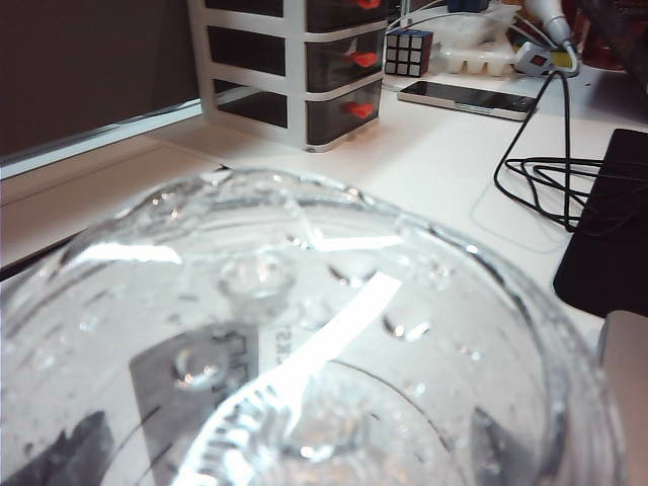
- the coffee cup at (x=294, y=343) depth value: 238 mm.
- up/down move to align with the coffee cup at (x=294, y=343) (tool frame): 81 mm down.
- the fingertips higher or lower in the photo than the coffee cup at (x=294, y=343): Lower.
